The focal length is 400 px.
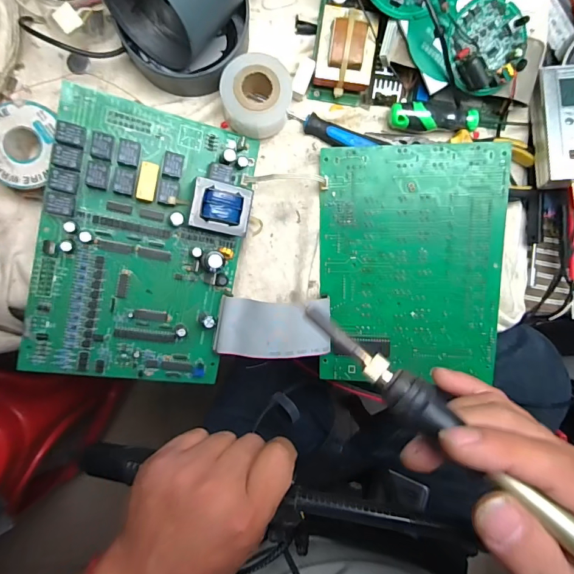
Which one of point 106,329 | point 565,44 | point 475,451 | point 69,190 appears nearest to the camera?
point 475,451

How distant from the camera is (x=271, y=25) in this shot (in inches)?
14.12

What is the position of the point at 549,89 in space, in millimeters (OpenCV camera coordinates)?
(228, -171, 343)

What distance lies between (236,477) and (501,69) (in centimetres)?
38.0

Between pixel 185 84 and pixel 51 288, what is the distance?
20.6cm

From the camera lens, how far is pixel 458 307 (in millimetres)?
358

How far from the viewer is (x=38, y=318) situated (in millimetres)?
314

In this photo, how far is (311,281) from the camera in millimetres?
371

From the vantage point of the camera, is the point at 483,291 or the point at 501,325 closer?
the point at 483,291

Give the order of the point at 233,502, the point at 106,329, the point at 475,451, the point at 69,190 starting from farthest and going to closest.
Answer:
1. the point at 106,329
2. the point at 69,190
3. the point at 233,502
4. the point at 475,451

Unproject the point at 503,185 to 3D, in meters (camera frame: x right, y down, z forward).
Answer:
(0.184, -0.086, 0.335)

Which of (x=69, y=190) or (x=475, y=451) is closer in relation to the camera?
(x=475, y=451)

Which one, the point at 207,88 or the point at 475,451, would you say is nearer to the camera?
the point at 475,451

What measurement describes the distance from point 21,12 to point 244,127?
20.0 cm

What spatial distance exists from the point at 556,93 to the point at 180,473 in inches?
16.66

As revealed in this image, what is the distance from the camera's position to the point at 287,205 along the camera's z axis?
0.368 metres

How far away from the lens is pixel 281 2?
1.168 feet

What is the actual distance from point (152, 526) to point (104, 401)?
0.678 m

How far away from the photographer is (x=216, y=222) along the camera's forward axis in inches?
12.70

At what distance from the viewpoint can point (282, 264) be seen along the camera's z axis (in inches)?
14.53

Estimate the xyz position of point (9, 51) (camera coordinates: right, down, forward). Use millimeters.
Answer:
(-230, -196, 328)

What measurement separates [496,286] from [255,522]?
10.81 inches

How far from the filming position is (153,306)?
343mm
